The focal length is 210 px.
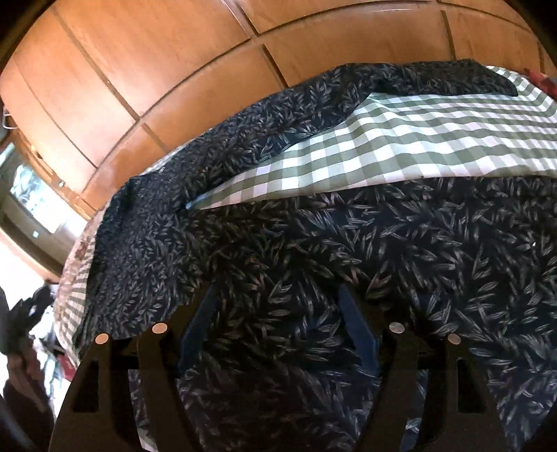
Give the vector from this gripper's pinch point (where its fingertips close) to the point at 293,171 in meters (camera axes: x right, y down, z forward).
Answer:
(0.012, -0.090, 0.054)

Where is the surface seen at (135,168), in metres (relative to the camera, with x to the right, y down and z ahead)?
(-0.498, -0.227, 0.608)

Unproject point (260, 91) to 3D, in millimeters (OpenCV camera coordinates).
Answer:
(-40, -318, 405)

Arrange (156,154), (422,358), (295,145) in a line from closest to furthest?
1. (422,358)
2. (295,145)
3. (156,154)

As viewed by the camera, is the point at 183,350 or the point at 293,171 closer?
the point at 183,350

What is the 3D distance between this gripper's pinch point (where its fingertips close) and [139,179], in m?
0.404

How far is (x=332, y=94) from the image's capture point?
0.197 meters

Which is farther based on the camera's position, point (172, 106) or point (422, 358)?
point (172, 106)

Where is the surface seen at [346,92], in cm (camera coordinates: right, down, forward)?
(7.4, -15.5, 19.1)

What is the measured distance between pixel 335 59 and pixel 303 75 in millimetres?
78

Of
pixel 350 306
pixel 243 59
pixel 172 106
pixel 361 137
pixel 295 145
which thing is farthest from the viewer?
pixel 172 106

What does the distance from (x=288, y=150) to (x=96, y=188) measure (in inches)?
38.61

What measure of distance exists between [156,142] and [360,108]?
57.2cm

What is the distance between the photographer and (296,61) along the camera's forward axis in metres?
0.336

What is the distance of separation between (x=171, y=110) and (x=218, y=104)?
0.133 metres

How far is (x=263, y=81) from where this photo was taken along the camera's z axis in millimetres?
383

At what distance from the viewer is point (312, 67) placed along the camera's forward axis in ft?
1.127

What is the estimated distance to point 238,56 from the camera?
331mm

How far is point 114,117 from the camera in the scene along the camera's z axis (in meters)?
0.431

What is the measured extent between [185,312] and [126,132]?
0.678 meters

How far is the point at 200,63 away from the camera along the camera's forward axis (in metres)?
0.335

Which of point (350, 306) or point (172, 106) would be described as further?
point (172, 106)

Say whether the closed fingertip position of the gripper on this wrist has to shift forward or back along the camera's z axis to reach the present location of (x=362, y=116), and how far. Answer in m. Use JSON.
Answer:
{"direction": "forward", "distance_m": 0.054}

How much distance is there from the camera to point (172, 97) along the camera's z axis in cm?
40.5

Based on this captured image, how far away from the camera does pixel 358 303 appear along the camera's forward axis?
0.091 meters

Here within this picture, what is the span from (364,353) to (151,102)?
62.9 centimetres

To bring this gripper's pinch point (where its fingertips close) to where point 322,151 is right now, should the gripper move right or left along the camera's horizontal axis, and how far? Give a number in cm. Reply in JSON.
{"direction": "right", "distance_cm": 3.8}
